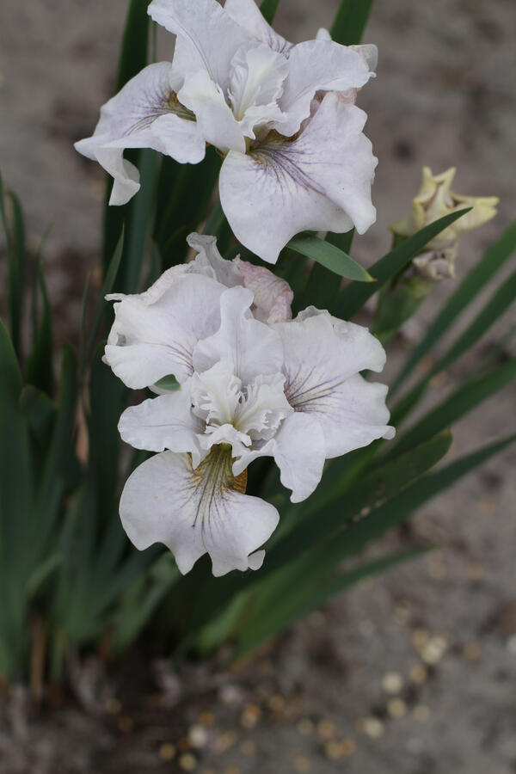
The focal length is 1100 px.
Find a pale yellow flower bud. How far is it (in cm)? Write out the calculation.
Position in the image: (443, 205)
Endpoints: (390, 227), (497, 203)
Apparent size = √((497 − 390)² + (227 − 203)²) = 110 px
True size ≈ 4.1 cm
Distance from the camera = focal length × true size ÷ apparent size = 1100 × 4.1 ÷ 110 = 41.0 cm
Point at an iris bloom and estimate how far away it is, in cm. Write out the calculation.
Position in the image: (234, 402)
Endpoints: (187, 570), (267, 271)
Apparent size = √((267 − 187)² + (570 − 271)²) = 310 px
True size ≈ 10.0 cm
Distance from the camera = focal length × true size ÷ apparent size = 1100 × 10.0 ÷ 310 = 35.5 cm
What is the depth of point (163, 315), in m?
0.351
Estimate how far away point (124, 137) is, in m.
0.352
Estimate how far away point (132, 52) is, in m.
0.418
